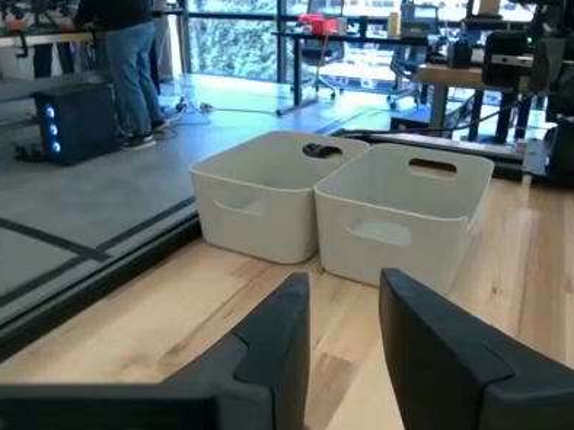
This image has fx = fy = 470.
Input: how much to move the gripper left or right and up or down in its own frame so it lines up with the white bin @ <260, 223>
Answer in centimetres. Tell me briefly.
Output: Shift 4.9 cm to the left and 11.2 cm down.
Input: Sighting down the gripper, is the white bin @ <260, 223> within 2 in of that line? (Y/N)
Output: N
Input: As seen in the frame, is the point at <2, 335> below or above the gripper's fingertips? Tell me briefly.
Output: In the frame, the point at <2, 335> is below the gripper's fingertips.
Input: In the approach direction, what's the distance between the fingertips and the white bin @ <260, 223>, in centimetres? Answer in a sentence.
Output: Along the gripper's pointing direction, the white bin @ <260, 223> lies ahead of the fingertips by 32.2 cm.
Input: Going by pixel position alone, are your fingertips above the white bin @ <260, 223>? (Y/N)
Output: N.
